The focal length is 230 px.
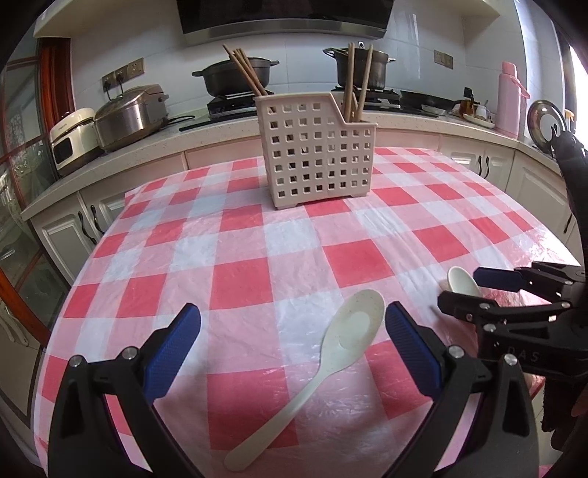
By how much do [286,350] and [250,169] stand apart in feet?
1.247

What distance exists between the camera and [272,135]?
0.237 meters

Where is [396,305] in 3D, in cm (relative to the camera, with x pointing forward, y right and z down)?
(10.4, 5.2, 3.2)

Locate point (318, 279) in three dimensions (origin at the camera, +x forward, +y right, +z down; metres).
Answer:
(0.199, 0.022, 0.034)

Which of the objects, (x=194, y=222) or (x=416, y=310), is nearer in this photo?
(x=416, y=310)

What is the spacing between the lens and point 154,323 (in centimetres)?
16.8

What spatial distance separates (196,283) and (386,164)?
41.9 centimetres

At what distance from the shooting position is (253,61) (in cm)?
52.1

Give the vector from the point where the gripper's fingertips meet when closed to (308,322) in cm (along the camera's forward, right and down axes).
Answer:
(3.6, 1.2, 2.7)

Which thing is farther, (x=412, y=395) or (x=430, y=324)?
(x=430, y=324)

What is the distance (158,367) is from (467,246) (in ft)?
0.992

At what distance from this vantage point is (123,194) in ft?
1.601

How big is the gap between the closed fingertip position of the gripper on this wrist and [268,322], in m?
0.051

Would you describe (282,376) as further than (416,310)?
No

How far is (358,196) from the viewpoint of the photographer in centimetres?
31.3

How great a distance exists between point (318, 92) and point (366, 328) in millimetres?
237

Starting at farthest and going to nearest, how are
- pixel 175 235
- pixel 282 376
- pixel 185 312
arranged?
pixel 175 235
pixel 282 376
pixel 185 312

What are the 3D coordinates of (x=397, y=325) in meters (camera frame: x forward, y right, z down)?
(0.098, 0.051, 0.041)

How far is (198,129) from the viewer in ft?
1.434

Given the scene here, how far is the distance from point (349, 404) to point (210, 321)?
0.124 m

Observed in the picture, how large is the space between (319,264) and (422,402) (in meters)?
0.153

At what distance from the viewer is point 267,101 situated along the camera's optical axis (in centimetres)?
21.1

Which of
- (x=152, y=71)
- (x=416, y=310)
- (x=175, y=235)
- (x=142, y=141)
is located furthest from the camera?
(x=152, y=71)

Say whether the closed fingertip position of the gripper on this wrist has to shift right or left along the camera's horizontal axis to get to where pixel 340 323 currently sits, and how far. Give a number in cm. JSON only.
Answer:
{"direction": "right", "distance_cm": 3.4}

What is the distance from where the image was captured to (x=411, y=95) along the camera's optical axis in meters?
0.821

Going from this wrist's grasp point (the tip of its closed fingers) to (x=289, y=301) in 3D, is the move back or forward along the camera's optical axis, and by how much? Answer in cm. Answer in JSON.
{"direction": "forward", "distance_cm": 5.3}

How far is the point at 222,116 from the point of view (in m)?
0.594
